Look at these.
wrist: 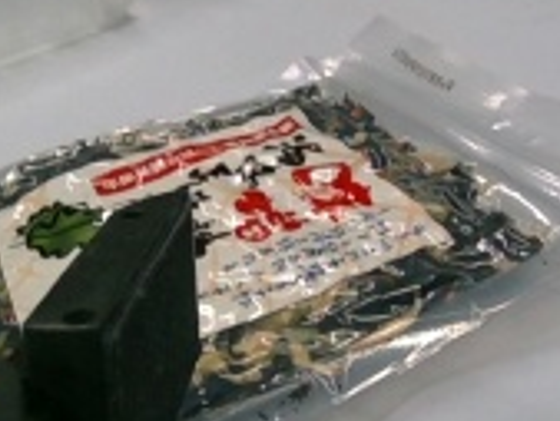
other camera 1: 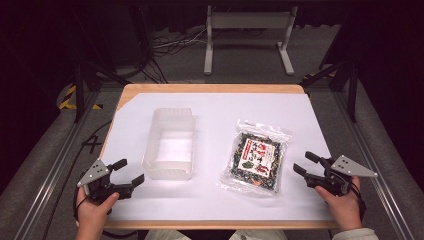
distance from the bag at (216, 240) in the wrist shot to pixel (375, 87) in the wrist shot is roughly 150 millimeters
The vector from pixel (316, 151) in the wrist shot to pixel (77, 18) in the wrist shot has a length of 217 millimeters.
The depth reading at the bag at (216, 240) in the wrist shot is 217 millimeters.
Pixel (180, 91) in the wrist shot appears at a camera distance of 351 millimeters.
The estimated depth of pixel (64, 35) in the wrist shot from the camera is 406 millimeters.
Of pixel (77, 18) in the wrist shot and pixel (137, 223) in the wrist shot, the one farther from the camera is pixel (77, 18) in the wrist shot.
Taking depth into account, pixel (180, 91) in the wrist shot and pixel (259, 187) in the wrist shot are 129 millimeters apart.
